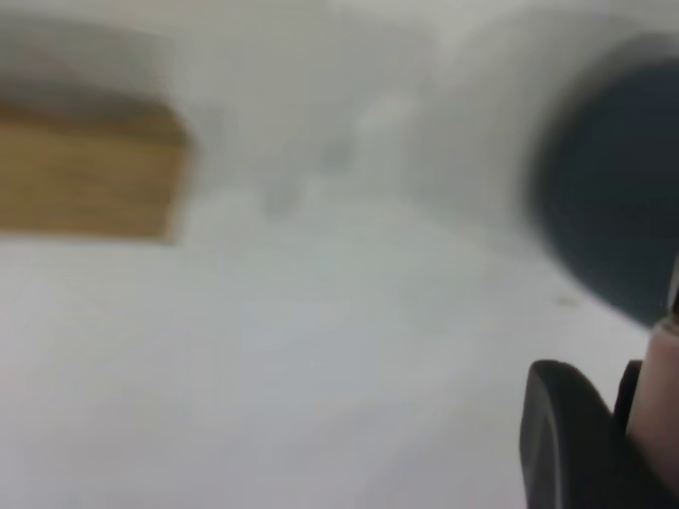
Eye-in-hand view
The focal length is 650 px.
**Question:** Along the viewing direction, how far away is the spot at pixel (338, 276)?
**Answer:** Roughly 254mm

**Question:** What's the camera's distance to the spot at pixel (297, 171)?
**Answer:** Roughly 224mm

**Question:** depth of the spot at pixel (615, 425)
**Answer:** Roughly 104mm

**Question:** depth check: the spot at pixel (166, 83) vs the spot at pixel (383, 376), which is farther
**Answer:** The spot at pixel (383, 376)

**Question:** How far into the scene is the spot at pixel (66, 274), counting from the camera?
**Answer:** Roughly 208mm

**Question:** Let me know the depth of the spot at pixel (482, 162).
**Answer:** Roughly 255mm

